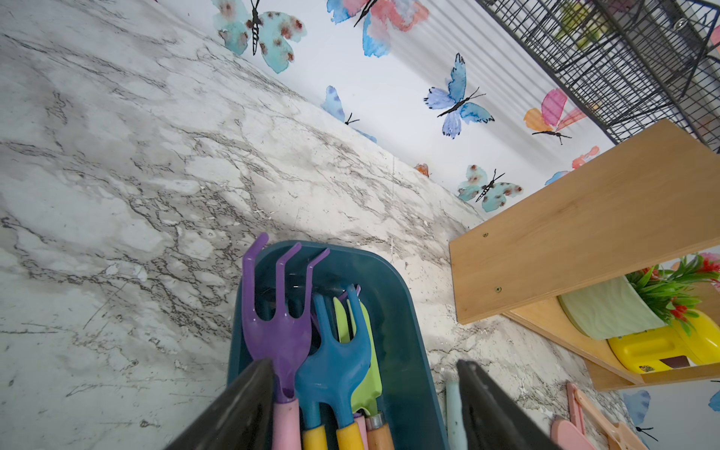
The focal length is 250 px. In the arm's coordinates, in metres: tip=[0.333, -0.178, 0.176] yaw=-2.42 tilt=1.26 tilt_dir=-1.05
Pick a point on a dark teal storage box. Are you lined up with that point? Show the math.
Dark teal storage box: pixel (408, 405)
Going straight down, the gripper lands at: (276, 412)
Error right in the image ≈ 0.126 m
Error up in the image ≈ 0.016 m
Image right, in the arm's axes = (cos(yaw), sin(yaw)) = (cos(-2.42), sin(-2.42)) = (-0.751, -0.661)
Image up, in the arm's axes = (-sin(yaw), cos(yaw)) = (0.661, -0.751)
Move = error right · image right + error up · image up = 0.126 · (-0.751, -0.661) + 0.016 · (0.661, -0.751) = (-0.084, -0.095) m
Target = tip + move = (0.333, -0.178) + (-0.084, -0.095) = (0.249, -0.273) m
Distance to move = √((-0.084)² + (-0.095)²) = 0.127 m
Lined up (within 0.02 m)? 0.127 ≥ 0.02, so no
